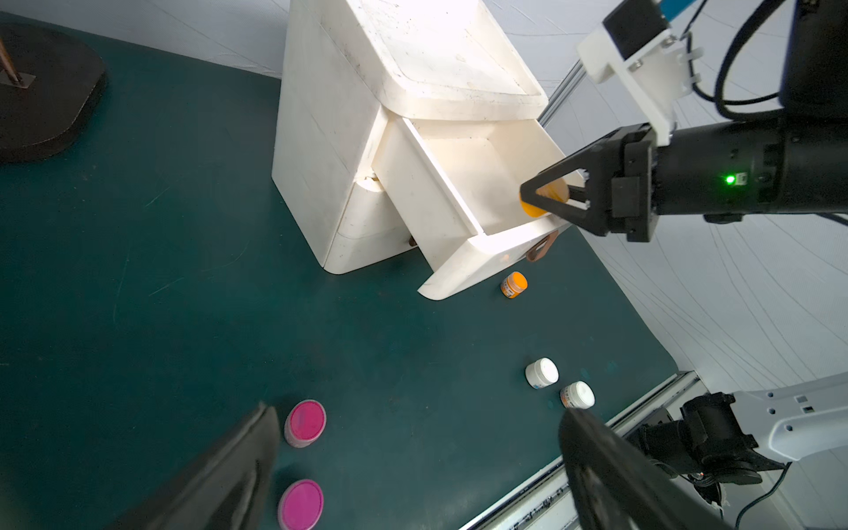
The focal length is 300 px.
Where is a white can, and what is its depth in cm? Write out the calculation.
Position in the image: (575, 396)
Edge pixels: (563, 404), (591, 390)
Apparent size = √((591 - 563)² + (404 - 390)²) = 31 px
True size ≈ 4.6 cm
Depth = focal length · true size / apparent size = 300 · 4.6 / 31 = 44.5 cm
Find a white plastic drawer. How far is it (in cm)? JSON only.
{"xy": [431, 164], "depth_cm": 22.8}
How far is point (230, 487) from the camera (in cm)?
7.4
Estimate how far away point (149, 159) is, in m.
0.366
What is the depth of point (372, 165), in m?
0.276
